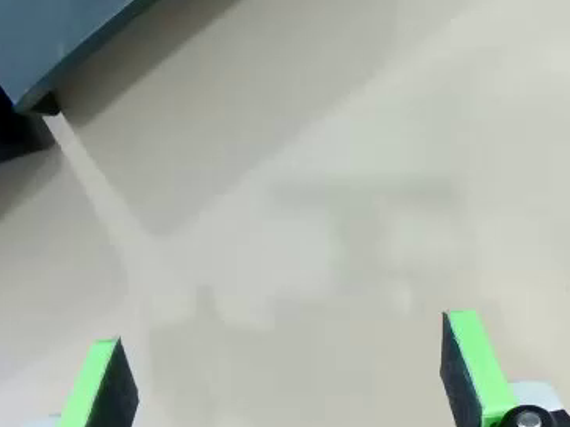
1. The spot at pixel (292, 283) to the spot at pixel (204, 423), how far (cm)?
7.8 cm
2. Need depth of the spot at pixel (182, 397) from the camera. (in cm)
25.3 cm
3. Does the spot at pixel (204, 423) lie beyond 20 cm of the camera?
yes
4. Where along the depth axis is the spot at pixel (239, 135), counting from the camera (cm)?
25.4 cm
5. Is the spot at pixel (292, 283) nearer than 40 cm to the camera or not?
yes
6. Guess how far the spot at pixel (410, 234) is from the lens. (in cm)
24.1 cm
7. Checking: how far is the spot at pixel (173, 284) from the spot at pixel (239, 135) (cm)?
7.4 cm
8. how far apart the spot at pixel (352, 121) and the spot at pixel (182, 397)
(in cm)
14.8 cm
